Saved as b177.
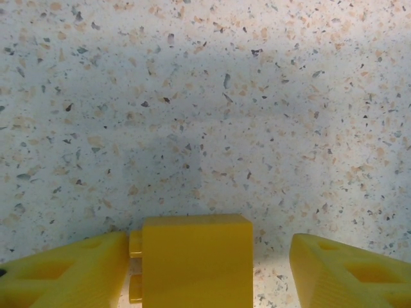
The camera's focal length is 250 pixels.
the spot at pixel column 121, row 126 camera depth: 9.7 cm.
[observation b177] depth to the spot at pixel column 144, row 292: 8.1 cm.
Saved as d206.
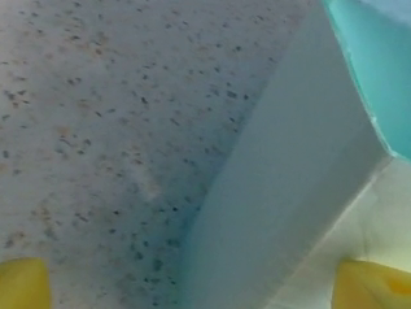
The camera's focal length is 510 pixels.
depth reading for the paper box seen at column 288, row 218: 10.3 cm.
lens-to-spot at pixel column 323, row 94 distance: 10.0 cm.
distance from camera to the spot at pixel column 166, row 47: 20.6 cm.
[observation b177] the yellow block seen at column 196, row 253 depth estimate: 8.3 cm.
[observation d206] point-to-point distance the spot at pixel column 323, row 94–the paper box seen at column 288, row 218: 2.6 cm.
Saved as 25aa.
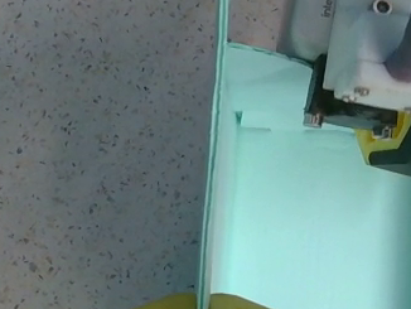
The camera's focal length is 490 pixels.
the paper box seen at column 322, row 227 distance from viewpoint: 25.5 cm.
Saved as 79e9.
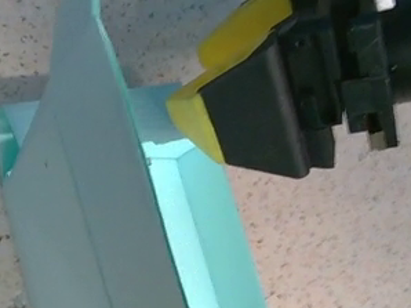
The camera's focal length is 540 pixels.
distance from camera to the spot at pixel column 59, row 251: 17.6 cm.
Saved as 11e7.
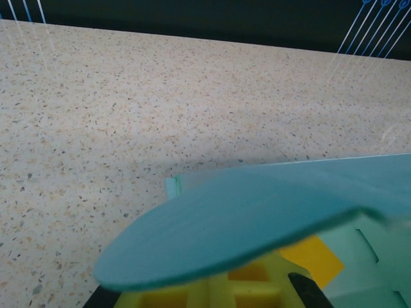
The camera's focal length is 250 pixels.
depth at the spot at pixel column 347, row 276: 17.9 cm.
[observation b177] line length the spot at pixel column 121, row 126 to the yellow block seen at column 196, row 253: 5.5 cm.
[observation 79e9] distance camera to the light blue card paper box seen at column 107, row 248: 13.3 cm.
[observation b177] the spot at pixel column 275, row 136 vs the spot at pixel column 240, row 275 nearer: The spot at pixel column 240, row 275.
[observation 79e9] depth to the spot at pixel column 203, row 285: 30.4 cm.
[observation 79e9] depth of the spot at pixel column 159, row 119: 26.3 cm.
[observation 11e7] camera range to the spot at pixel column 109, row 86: 27.5 cm.
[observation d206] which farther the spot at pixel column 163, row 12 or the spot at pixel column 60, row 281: The spot at pixel column 163, row 12.
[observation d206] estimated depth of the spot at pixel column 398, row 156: 7.8 cm.
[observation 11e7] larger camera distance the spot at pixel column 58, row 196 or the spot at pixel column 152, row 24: The spot at pixel column 152, row 24.
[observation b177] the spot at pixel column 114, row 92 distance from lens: 9.7 cm.
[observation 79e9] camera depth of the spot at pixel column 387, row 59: 21.7 cm.
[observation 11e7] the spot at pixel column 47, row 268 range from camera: 14.7 cm.
